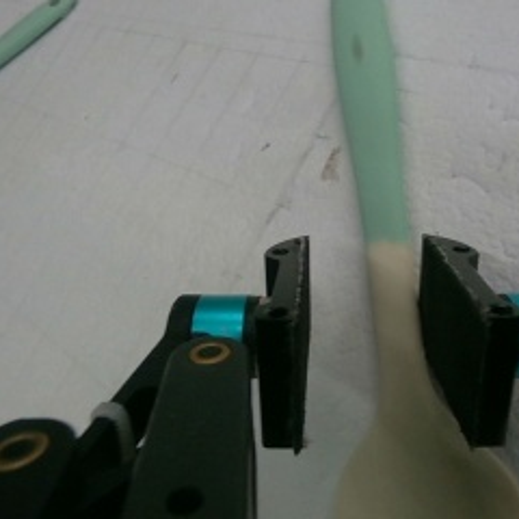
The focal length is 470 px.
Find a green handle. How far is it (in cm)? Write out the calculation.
Location: (364, 50)
Edge pixels: (345, 123), (399, 118)
Span in pixels = sqrt((399 - 345)^2 + (123 - 118)^2) = 54 px
Real span ≈ 1.6 cm
Depth = focal length * real span / span in pixels = 470 * 1.6 / 54 = 13.9 cm
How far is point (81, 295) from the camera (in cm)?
15.6
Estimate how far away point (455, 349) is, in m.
0.079
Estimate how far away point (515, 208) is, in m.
0.109
